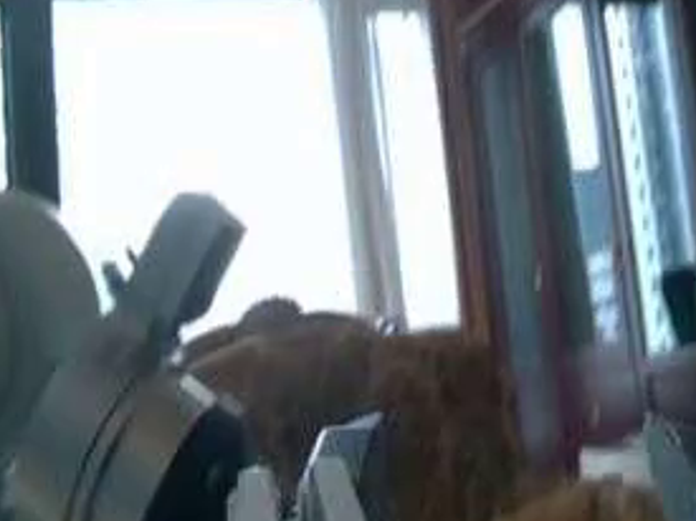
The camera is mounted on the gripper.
How far is the point at 626,140 from me, looking through this camera? I need it in feet. Reply in plain English.
Roughly 9.1 ft from the viewpoint.
Say the depth of the point at 99,49. I need it in feet. Reply in plain English.
Roughly 11.3 ft from the viewpoint.
farther from camera: the point at 292,357 than the point at 284,3? Reply YES or NO.
NO
I'd like the distance from the camera to the point at 679,158. I need it in feet. Reply in plain English.
It's 8.3 ft away.
I want to know how far the point at 99,49 is from the point at 284,3. I need it in feet. Reply in plain English.
Around 2.6 ft, point to point.
Say how far the point at 492,153 is from the point at 626,140. I need it in feet. Reply in plain English.
I'd say 3.3 ft.
Find out if the point at 492,153 is farther than 20 ft from the camera
Reply YES or NO.
NO
